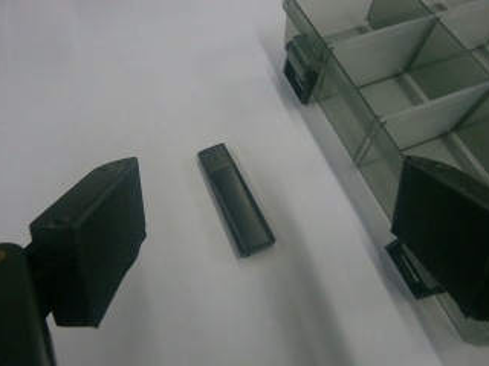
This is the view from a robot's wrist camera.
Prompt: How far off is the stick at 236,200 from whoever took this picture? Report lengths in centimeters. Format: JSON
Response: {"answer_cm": 16.3}

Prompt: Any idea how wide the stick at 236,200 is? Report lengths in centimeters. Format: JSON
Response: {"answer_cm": 1.7}

